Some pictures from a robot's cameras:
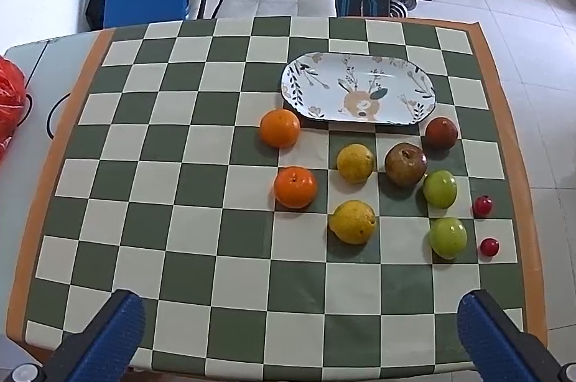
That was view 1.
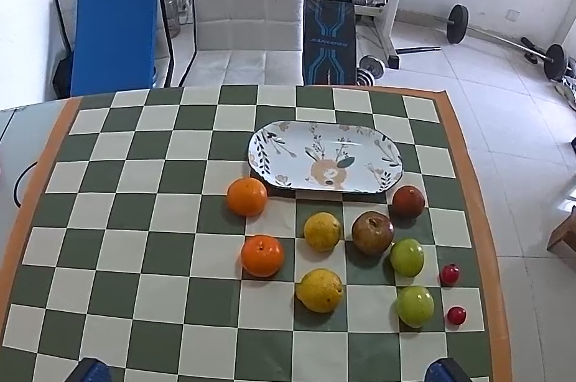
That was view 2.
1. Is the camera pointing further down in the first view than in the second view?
yes
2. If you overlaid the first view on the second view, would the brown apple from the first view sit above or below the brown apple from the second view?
above
